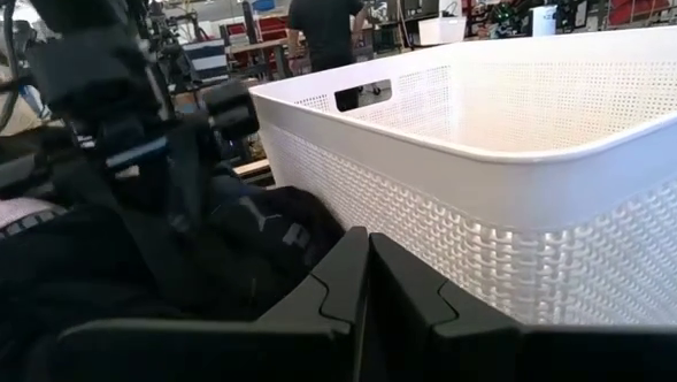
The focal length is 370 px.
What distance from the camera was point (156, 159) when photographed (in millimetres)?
253

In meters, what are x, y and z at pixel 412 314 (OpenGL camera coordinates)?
(0.013, -0.022, -0.065)

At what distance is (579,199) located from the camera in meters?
0.107

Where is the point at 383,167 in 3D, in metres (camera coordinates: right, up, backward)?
(0.020, 0.011, -0.168)

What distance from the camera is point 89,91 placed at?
21.3cm

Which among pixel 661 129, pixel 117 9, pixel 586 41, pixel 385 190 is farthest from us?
pixel 586 41

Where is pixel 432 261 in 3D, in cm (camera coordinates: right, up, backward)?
(4.1, -3.1, -16.3)

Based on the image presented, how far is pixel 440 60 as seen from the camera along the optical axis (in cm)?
49.0

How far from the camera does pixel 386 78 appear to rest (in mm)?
470

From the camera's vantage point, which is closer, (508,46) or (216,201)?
(216,201)

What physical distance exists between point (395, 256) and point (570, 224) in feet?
0.204

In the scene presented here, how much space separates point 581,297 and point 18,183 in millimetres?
306

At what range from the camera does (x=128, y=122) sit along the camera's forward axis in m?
0.245

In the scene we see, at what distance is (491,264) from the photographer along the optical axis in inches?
5.06

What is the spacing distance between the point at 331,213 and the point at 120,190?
14.5 cm

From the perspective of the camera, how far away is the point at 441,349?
0.053 m

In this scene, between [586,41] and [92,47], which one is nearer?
[92,47]

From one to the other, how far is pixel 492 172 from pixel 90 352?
10.7 centimetres

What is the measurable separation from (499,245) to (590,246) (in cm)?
2.7

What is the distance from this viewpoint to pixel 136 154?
0.248 meters

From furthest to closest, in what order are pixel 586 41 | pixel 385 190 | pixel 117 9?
pixel 586 41, pixel 117 9, pixel 385 190

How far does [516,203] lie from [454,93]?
0.432m

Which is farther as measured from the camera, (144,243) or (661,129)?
(144,243)
